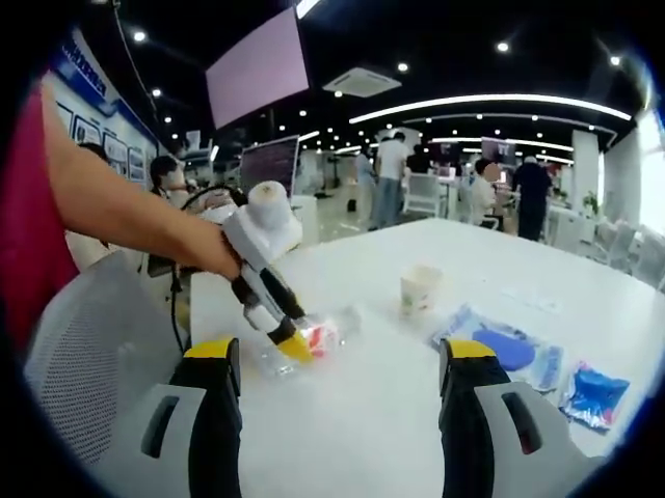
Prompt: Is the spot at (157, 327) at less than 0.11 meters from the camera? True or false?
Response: false

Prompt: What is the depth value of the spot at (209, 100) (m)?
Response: 0.738 meters

